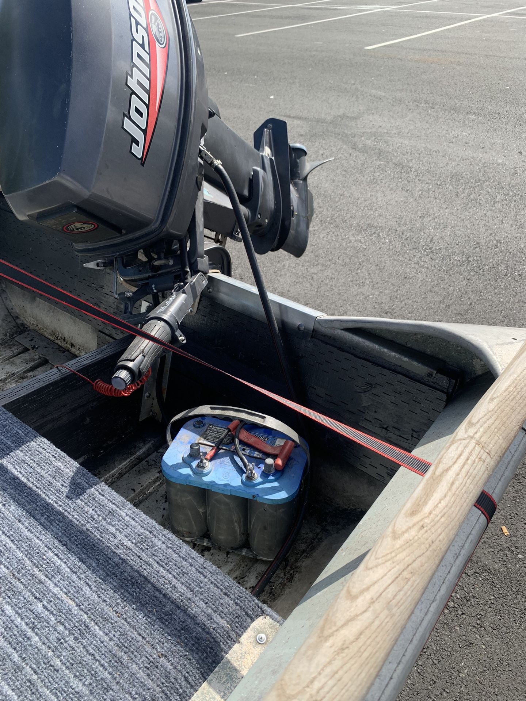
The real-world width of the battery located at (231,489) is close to 0.9 feet.
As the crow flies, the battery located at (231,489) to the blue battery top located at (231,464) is 0.2 feet.
